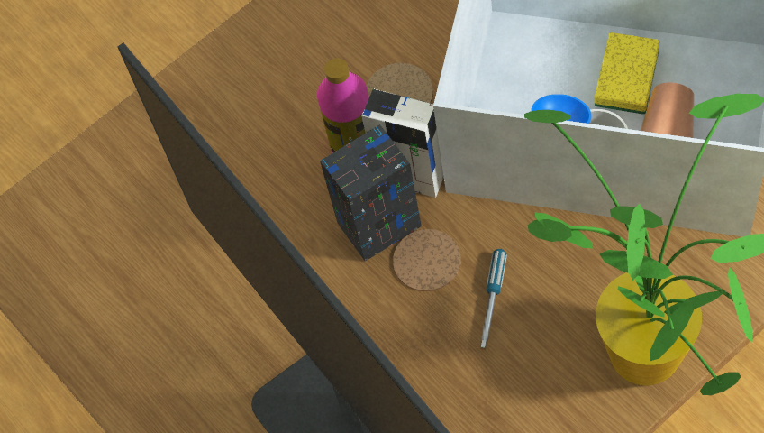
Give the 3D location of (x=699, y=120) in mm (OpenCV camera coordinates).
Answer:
(425, -129, 2142)

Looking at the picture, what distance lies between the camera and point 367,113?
200.2 cm

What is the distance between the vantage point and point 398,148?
204.5 centimetres

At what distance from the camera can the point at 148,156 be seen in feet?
7.255

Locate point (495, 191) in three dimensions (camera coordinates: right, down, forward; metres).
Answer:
(0.150, -0.033, 2.101)

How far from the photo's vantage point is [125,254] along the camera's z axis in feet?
7.030

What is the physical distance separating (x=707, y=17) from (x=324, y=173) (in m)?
0.577

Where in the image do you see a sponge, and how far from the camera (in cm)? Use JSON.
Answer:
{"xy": [627, 73], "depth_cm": 215.8}

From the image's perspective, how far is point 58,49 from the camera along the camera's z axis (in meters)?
3.068

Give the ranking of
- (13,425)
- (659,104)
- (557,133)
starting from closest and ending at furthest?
1. (557,133)
2. (659,104)
3. (13,425)

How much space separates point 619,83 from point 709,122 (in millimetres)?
131

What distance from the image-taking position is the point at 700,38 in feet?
7.223

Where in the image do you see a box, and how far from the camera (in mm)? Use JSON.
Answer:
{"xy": [409, 135], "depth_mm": 2004}

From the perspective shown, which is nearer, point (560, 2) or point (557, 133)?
point (557, 133)

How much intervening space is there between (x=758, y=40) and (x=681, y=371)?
49.4cm

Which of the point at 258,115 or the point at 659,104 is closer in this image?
the point at 659,104

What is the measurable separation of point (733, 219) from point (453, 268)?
1.188 ft

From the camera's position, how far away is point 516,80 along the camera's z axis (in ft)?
7.222

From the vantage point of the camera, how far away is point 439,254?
208.9 cm
